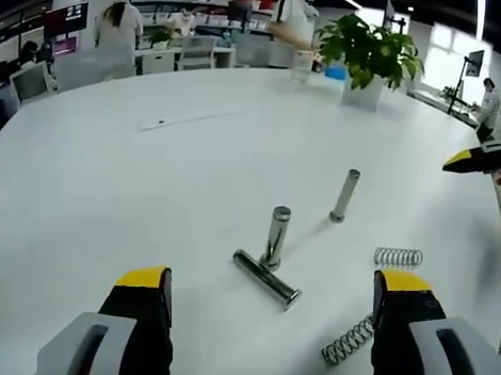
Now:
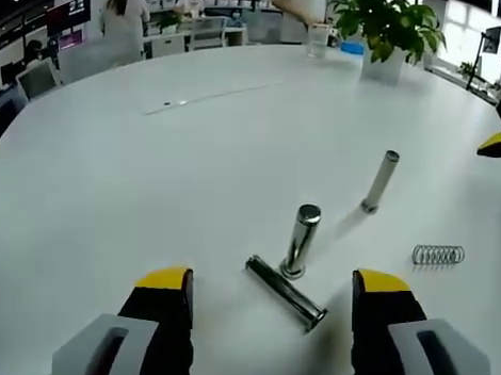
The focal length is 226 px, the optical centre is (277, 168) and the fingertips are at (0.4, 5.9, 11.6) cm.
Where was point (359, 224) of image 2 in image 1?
[327, 230]
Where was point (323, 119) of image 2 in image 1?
[302, 142]
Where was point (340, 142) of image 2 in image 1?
[315, 162]
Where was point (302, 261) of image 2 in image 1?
[277, 255]
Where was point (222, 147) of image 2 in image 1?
[208, 163]
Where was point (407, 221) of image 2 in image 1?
[371, 228]
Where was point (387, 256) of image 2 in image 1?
[351, 256]
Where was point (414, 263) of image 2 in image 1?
[375, 263]
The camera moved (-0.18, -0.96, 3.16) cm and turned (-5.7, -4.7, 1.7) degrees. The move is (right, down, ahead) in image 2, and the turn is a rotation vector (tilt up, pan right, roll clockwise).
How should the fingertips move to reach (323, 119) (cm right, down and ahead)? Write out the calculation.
In image 1: (302, 142)
Lens distortion: small
With the camera's turn undone = (302, 142) rotated by (5.7, 4.7, -1.7) degrees = (320, 117)
Disparity in x = 320 − 323 = -3 px, too small to triangulate
Estimated depth ≈ 33.0 cm
Right of the camera ≈ 6.9 cm
Down from the camera ≈ -7.3 cm
From the fingertips = (right, down, depth) − fingertips = (6.9, -7.3, 33.0) − (0.4, 5.9, 11.6) = (6.5, -13.2, 21.4) cm
Between the fingers? no
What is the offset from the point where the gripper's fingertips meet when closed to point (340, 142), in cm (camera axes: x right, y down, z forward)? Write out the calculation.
In image 1: (315, 162)
Lens distortion: small
With the camera's turn undone = (315, 162) rotated by (5.7, 4.7, -1.7) degrees = (334, 138)
Disparity in x = 334 − 340 = -6 px, too small to triangulate
Estimated depth ≈ 28.0 cm
Right of the camera ≈ 8.0 cm
Down from the camera ≈ -3.3 cm
From the fingertips = (right, down, depth) − fingertips = (8.0, -3.3, 28.0) − (0.4, 5.9, 11.6) = (7.6, -9.2, 16.4) cm
Between the fingers? no
